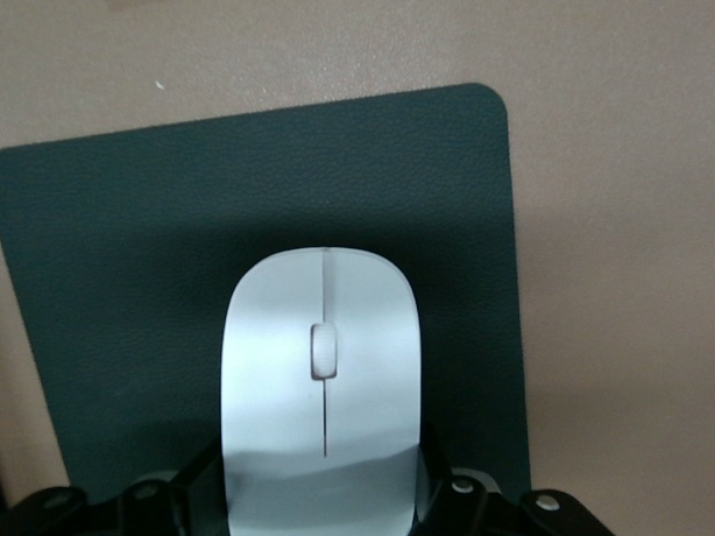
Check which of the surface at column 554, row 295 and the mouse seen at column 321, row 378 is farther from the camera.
I'd go with the surface at column 554, row 295.
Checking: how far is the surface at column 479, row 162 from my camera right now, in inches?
Close to 5.6 in.
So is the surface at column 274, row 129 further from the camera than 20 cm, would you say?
No.
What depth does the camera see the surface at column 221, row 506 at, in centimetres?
Roughly 13.3 cm.
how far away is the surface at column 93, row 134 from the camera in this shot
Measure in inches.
Around 5.4 in.
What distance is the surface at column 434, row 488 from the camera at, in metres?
That's 0.114 m.
